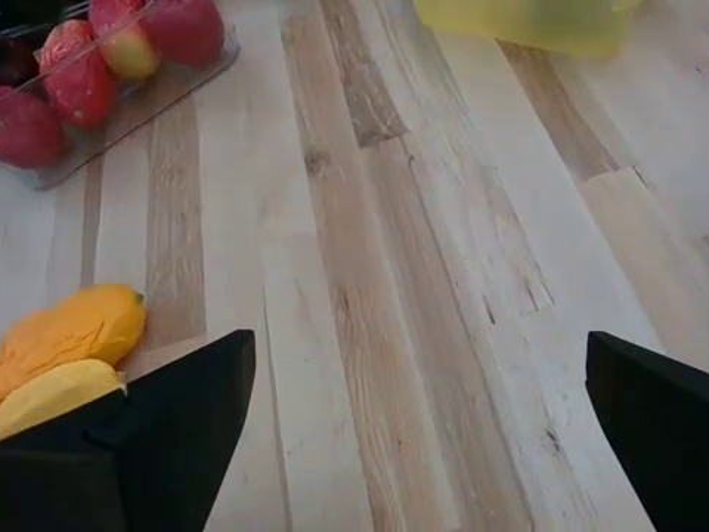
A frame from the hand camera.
Is the target, the red fruit near (15, 130), left or right of where the fingers are?
Answer:
Left for the red fruit near (15, 130).
What planar nudge makes the fingers point straight at the apple near (130, 56)?
Answer:
222 millimetres to the left and 82 millimetres up, then it's aligned.
In the direction the gripper is pointing, how far off is the apple near (130, 56)?
Answer:
That'd be 350 millimetres.
How far is the fingertip position from the yellow-green fruit near (77, 382)?
Answer:
Around 249 millimetres to the yellow-green fruit near (77, 382).
Moving forward 200 millimetres along where it's aimed, does the hand stay short of the red fruit near (15, 130)? Answer yes or no.
Answer:
yes
